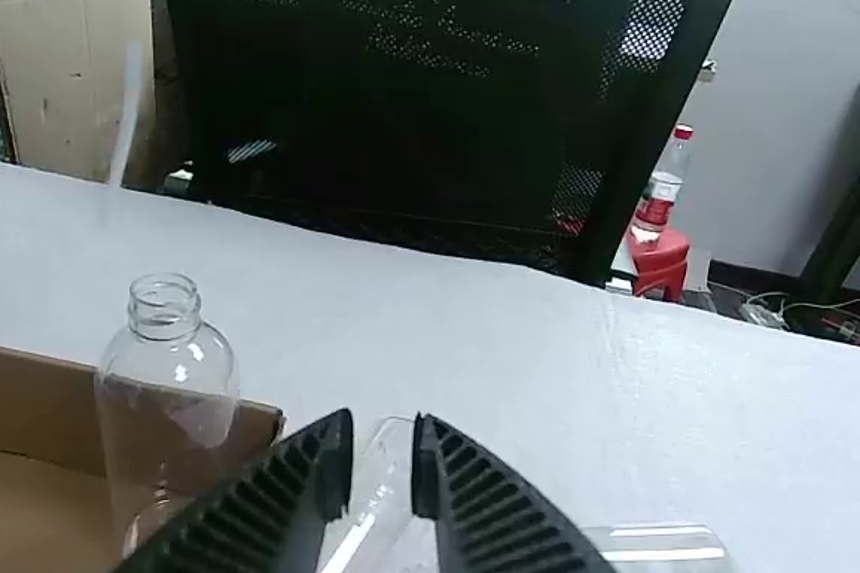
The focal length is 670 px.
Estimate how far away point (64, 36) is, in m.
1.08
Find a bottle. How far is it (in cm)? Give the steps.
Location: (167, 375)
Endpoints: (100, 420), (237, 402)
Apparent size = √((237 − 100)² + (420 − 402)²) = 138 px
True size ≈ 4.0 cm
Depth = focal length × true size ÷ apparent size = 670 × 4.0 ÷ 138 = 19.4 cm
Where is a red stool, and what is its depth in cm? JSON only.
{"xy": [662, 259], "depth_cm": 124.1}
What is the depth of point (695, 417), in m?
0.35
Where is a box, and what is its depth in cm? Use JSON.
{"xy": [31, 543], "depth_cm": 23.5}
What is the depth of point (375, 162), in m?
0.58
